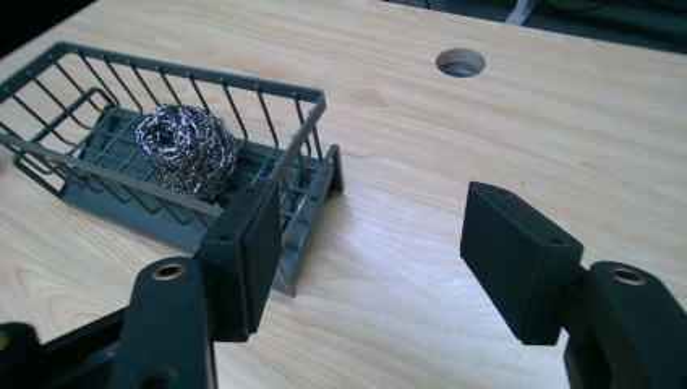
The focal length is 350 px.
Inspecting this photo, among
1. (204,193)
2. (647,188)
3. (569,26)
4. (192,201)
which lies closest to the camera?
(192,201)

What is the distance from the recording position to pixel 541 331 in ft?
0.244

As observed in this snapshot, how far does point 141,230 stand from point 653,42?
5.821 ft

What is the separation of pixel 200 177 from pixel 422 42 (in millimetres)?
291

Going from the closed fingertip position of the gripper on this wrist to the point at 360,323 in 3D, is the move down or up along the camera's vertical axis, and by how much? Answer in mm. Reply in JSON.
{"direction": "down", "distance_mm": 76}

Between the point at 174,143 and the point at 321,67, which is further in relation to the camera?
the point at 321,67

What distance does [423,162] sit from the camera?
11.55 inches

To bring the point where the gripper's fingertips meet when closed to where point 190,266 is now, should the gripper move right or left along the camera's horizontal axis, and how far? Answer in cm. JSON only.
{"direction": "left", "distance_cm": 3.8}

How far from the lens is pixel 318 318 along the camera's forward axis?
230 mm

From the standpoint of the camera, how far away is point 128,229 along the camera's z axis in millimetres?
277

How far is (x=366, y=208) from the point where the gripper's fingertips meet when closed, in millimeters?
161

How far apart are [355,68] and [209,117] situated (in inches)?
7.94

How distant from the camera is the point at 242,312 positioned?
0.072 meters

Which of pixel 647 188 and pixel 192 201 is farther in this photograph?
pixel 647 188

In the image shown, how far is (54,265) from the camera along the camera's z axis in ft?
0.907

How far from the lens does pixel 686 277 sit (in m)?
0.221

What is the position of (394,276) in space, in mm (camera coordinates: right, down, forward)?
(35, 56, 241)

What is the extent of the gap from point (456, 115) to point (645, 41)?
4.982 feet

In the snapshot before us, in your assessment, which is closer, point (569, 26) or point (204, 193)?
point (204, 193)

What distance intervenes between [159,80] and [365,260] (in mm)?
324

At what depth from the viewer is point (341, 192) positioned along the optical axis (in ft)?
0.930

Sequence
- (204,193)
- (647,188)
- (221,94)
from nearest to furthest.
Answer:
(204,193) < (647,188) < (221,94)

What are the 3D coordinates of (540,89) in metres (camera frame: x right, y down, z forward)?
(0.185, -0.098, 0.328)

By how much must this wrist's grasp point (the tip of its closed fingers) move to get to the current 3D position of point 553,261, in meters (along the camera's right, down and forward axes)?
(0.033, 0.007, -0.043)

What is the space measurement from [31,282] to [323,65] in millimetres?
322

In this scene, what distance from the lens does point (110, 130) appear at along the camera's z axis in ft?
1.001

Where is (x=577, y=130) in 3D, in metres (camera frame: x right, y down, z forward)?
(0.199, -0.054, 0.296)
